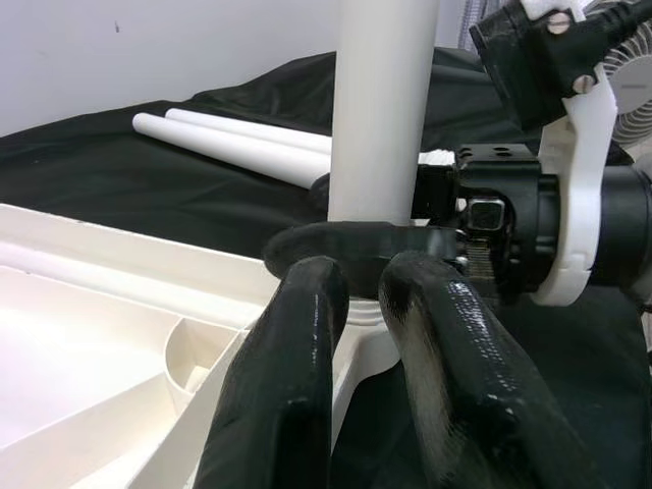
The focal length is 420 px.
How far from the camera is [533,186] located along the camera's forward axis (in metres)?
0.142

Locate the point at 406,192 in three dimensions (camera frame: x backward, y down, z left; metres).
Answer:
(-0.157, -0.020, -0.030)

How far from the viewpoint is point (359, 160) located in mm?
152

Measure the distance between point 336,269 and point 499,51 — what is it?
91 millimetres

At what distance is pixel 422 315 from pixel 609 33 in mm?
109

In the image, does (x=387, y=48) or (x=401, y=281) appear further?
(x=387, y=48)

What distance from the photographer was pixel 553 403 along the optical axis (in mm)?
59

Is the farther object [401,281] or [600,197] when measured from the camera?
[600,197]

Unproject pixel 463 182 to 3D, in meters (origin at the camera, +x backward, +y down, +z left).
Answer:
(-0.150, -0.023, -0.049)

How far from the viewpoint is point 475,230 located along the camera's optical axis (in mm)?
149

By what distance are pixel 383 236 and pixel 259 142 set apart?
13.20 inches

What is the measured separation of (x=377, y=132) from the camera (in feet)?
0.484

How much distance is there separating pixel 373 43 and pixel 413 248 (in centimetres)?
7.1

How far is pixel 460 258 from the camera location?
0.140m

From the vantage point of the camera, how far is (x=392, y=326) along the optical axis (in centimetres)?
9.4

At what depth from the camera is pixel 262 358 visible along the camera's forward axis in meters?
0.063

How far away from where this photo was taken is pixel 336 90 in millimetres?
155

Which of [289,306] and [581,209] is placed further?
[581,209]

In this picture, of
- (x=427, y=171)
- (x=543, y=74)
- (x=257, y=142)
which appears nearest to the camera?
(x=543, y=74)

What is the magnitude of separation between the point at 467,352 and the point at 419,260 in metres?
0.030

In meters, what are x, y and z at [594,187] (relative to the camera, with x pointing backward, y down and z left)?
(-0.134, -0.019, -0.087)

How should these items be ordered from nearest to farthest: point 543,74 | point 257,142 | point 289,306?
point 289,306
point 543,74
point 257,142
